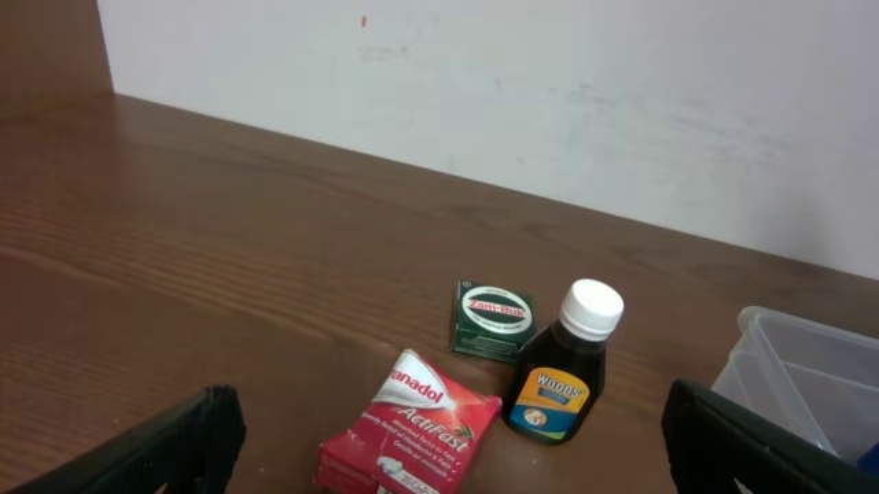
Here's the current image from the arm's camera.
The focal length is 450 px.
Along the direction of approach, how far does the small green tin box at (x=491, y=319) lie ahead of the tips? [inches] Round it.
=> 8 inches.
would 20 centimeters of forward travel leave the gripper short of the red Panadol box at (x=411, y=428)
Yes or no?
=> No.
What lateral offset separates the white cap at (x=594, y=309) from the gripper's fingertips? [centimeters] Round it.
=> Right: 8 centimeters.
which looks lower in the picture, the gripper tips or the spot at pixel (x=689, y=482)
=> In the picture, the spot at pixel (x=689, y=482) appears lower than the gripper tips.
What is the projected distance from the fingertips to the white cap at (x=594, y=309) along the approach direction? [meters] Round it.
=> 0.12 meters.
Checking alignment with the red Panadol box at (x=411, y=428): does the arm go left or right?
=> Left.
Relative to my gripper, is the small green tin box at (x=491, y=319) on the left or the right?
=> Right.
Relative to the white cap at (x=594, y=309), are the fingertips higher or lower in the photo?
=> In the photo, the fingertips appear lower than the white cap at (x=594, y=309).
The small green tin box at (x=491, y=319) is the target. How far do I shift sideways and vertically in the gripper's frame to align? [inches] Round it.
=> Right: 1 inch; down: 5 inches.
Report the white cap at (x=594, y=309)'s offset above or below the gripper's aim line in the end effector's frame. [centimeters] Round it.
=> Shift 6 centimeters down.
